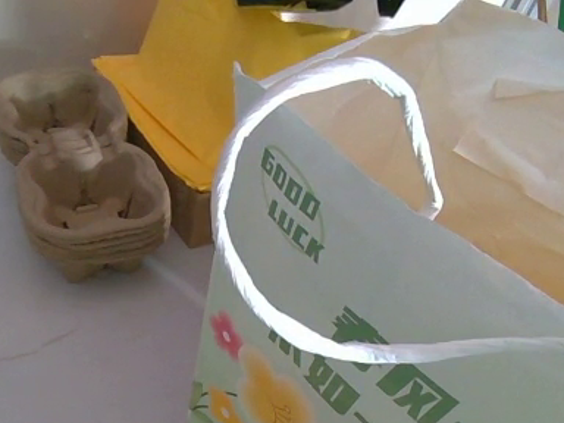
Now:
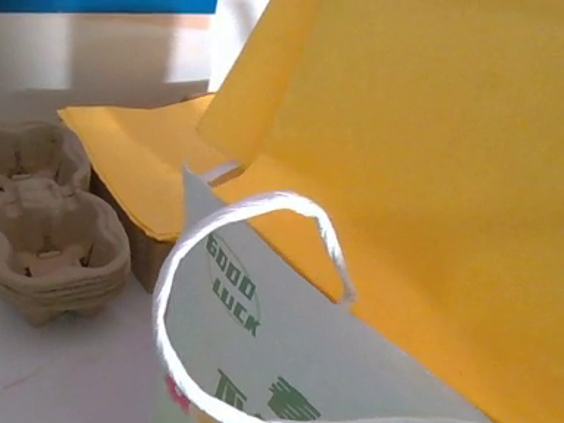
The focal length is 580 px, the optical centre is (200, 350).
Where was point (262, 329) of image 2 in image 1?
[326, 253]
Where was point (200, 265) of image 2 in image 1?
[254, 186]
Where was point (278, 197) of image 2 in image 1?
[362, 62]
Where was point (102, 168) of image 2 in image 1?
[139, 118]
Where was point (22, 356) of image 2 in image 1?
[61, 312]
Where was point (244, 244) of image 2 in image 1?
[306, 152]
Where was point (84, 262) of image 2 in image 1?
[122, 214]
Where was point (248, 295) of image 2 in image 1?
[311, 215]
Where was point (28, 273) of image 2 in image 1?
[65, 226]
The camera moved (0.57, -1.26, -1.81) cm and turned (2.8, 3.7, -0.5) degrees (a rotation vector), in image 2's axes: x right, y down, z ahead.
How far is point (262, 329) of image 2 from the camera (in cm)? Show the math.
In image 1: (326, 253)
Lens distortion: small
Without the rotation = (326, 253) rotated by (-2.8, -3.7, 0.5) degrees = (287, 284)
Parallax in y = 284 - 329 = -45 px
Pixels from centre = 284 - 350 = -66 px
Depth = (focal length * move down - pixels from centre * move ahead) / parallax = (580 * (-1.26) - (-66) * (-1.81)) / (-45) = (-730.8 - 119.46) / (-45) = -850.26 / (-45) = 18.9 cm
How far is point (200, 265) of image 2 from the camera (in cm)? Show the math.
In image 1: (254, 186)
Lens distortion: small
Without the rotation = (254, 186) rotated by (-2.8, -3.7, 0.5) degrees = (217, 217)
Parallax in y = 217 - 265 = -48 px
Pixels from centre = 217 - 350 = -133 px
Depth = (focal length * move down - pixels from centre * move ahead) / parallax = (580 * (-1.26) - (-133) * (-1.81)) / (-48) = (-730.8 - 240.73) / (-48) = -971.53 / (-48) = 20.2 cm
